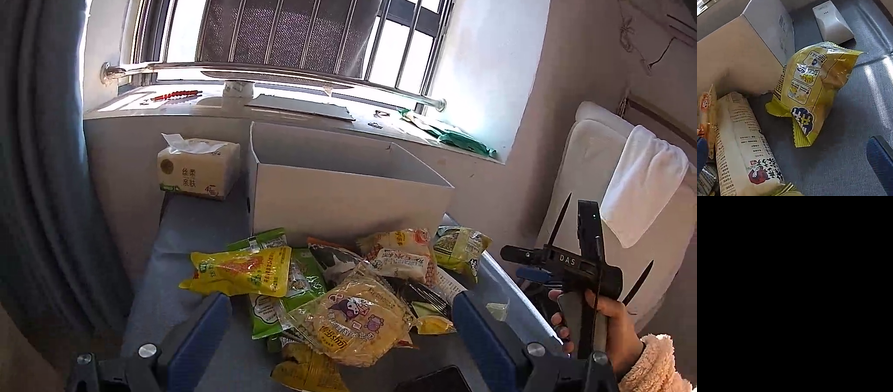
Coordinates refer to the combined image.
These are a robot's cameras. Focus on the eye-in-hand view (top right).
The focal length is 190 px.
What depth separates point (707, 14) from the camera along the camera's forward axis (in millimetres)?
382

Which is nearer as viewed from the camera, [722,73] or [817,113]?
[817,113]

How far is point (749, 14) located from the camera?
192 millimetres

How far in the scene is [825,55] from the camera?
0.172 meters

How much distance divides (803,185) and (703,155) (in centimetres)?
10.6

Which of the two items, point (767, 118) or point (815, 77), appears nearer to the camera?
point (815, 77)

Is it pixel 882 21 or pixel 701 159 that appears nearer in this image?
pixel 701 159

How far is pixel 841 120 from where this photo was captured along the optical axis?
19.3 centimetres

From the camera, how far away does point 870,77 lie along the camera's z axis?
0.206 metres

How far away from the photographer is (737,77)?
0.257 m

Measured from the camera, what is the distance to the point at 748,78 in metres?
0.258

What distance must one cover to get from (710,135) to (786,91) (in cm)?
9.8

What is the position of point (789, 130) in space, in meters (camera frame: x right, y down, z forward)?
(-0.006, 0.038, 0.218)

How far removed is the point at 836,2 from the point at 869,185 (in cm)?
34.6

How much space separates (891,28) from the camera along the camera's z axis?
0.781 feet

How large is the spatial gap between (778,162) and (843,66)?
119mm

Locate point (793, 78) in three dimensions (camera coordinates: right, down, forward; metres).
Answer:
(-0.002, -0.018, 0.185)
